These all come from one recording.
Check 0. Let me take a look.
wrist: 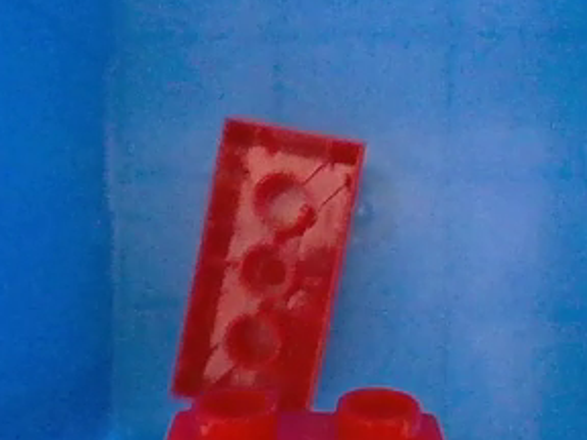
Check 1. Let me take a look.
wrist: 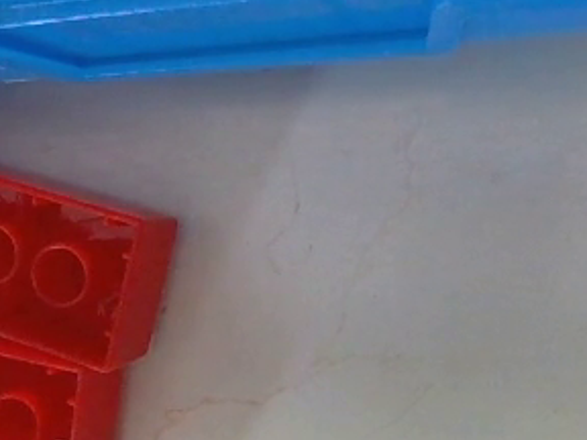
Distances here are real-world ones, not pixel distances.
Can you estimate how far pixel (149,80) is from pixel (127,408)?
7.4 centimeters
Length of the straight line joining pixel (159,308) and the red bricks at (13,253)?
3.4 centimeters
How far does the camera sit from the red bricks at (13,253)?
16.5 centimeters
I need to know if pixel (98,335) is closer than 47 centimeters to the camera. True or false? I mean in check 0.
true
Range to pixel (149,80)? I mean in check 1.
17.9 centimeters
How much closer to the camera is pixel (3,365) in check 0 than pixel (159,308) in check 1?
3.6 centimeters
